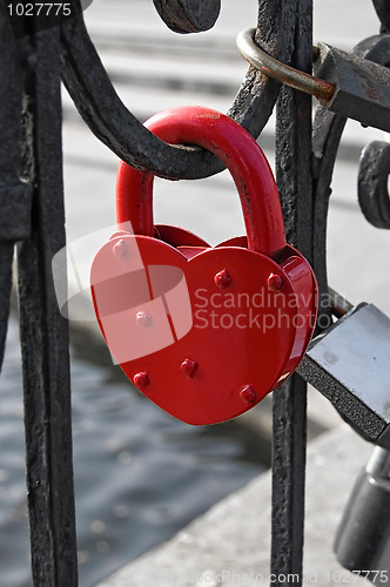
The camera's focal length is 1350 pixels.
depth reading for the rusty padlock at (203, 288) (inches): 17.6
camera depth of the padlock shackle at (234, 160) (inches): 17.1
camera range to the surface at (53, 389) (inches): 16.1
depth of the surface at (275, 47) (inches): 18.5
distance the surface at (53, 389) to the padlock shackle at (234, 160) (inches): 3.7
